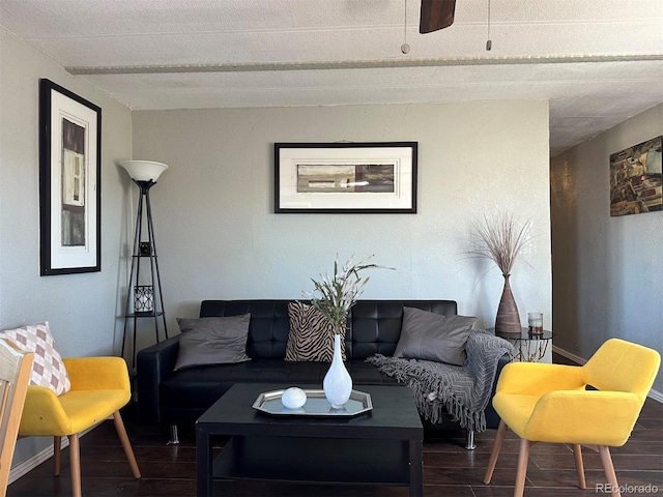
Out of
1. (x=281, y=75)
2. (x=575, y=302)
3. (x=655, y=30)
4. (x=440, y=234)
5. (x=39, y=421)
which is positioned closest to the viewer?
(x=39, y=421)

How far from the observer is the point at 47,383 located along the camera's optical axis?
7.97ft

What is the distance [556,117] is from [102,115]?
366 centimetres

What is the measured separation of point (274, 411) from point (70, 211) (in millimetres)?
1990

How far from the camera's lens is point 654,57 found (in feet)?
9.56

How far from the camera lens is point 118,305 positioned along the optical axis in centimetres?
385

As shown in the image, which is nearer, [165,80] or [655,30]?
[655,30]

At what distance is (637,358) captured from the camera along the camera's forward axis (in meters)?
2.16

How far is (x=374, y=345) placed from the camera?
3496 millimetres

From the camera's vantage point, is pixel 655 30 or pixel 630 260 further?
pixel 630 260

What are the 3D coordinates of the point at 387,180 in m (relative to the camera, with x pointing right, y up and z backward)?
(0.45, 0.54, -3.92)

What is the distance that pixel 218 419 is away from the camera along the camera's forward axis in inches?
81.4

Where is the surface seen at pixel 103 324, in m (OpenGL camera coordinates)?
(-1.67, -0.56, -3.61)

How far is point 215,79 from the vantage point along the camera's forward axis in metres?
3.39

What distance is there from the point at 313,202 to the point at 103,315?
1.78m

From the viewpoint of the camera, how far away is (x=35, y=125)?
9.39 ft

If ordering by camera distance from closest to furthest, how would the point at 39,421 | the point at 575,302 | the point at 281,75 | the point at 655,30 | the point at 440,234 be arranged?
the point at 39,421
the point at 655,30
the point at 281,75
the point at 440,234
the point at 575,302

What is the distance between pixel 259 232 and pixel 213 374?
52.1 inches

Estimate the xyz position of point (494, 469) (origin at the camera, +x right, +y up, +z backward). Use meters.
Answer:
(0.89, -1.21, -2.71)

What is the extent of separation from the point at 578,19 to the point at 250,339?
278 cm

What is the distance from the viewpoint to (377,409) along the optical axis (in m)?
2.23

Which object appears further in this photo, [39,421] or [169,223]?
[169,223]

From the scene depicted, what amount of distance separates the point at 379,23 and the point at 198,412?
2430 mm
